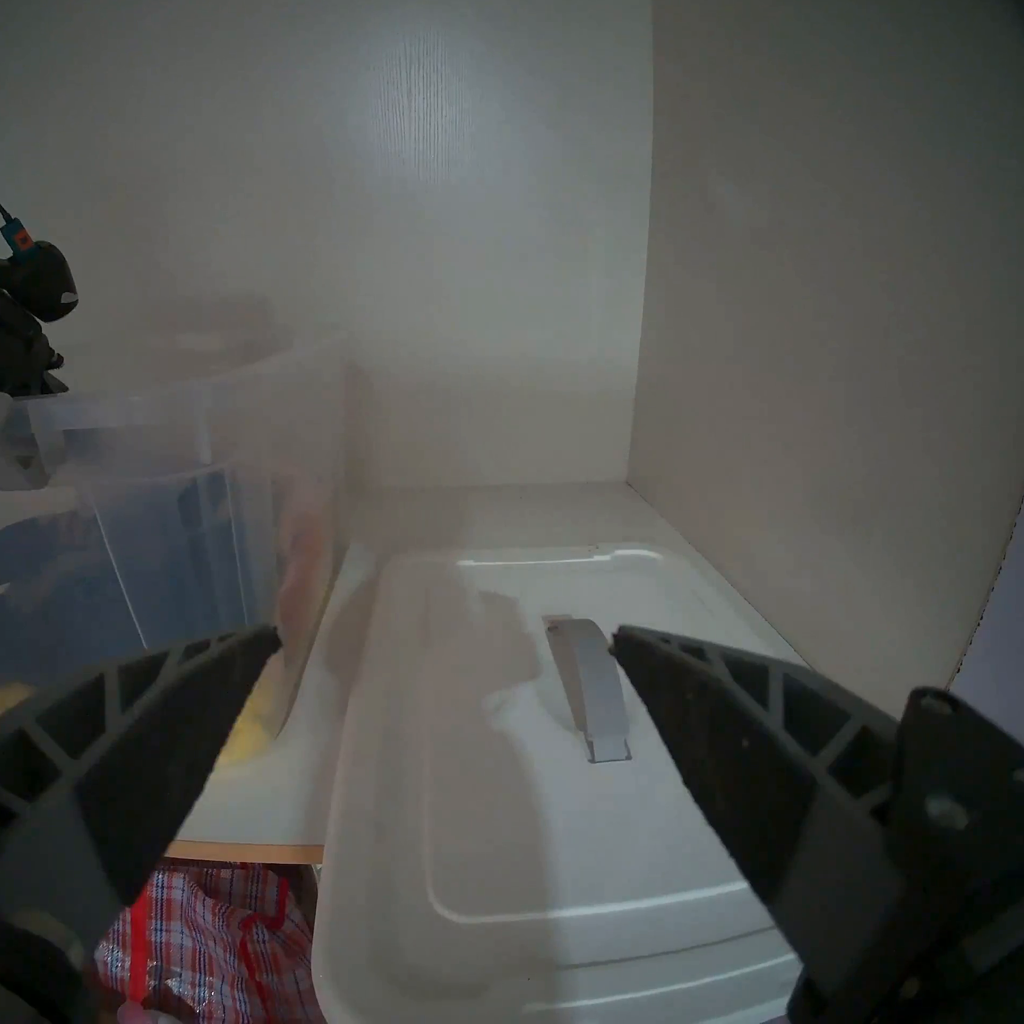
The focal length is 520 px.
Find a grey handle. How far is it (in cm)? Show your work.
Pixel: (580, 649)
Edge pixels: (571, 618), (618, 761)
Size in the image = √((618 − 571)² + (761 − 618)²) = 151 px
True size ≈ 9.7 cm
Depth = focal length × true size / size in the image = 520 × 9.7 / 151 = 33.4 cm
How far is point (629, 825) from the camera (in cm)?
24.3
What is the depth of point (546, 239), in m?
0.63
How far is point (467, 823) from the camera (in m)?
0.25
